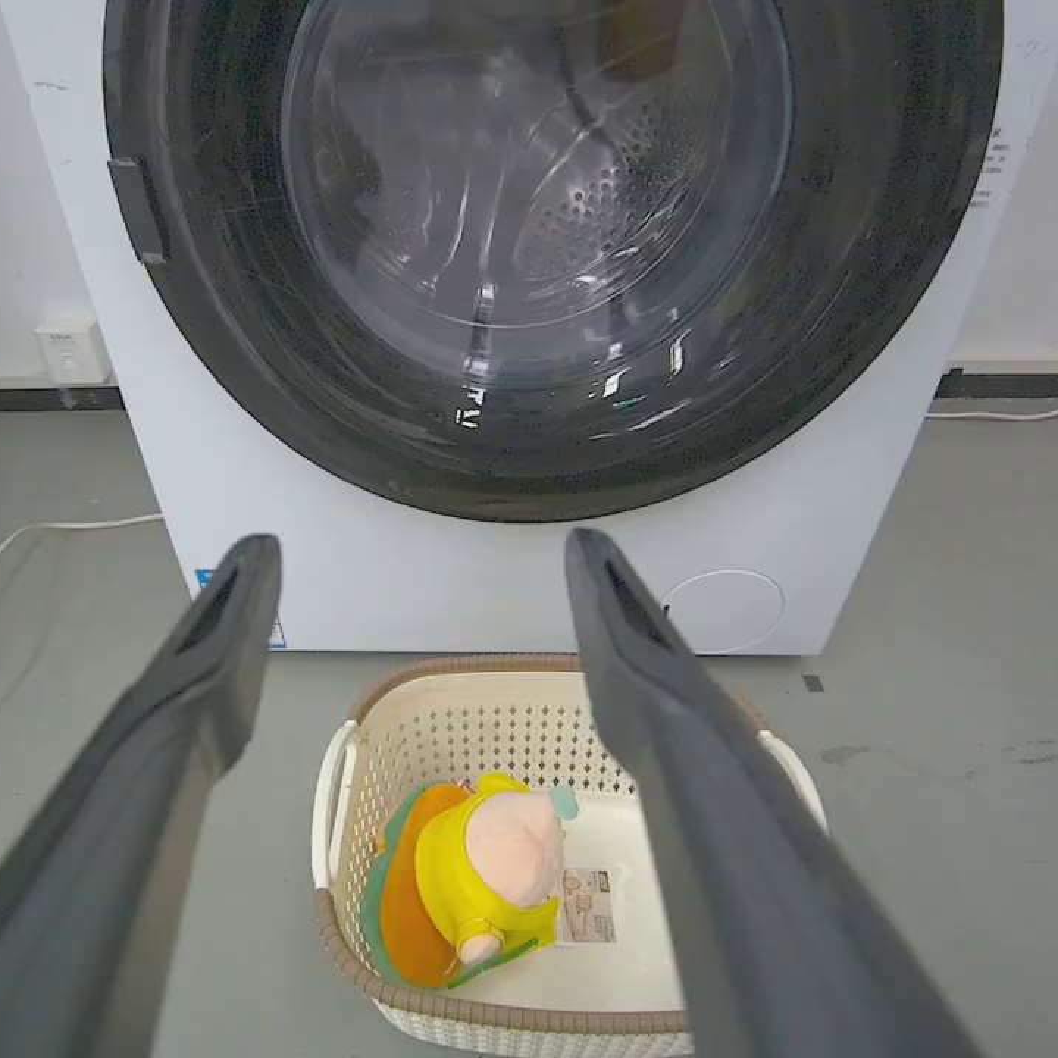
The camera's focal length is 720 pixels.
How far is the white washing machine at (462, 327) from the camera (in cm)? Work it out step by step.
Actual span ≈ 60.1 cm
Edges: (100, 327), (958, 327)
Span in the image = 958 − 100 = 858 px
Distance = focal length × actual span ÷ span in the image = 720 × 60.1 ÷ 858 = 50.4 cm
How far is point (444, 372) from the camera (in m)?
0.540
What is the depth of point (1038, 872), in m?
0.546
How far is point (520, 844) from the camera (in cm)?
44.6
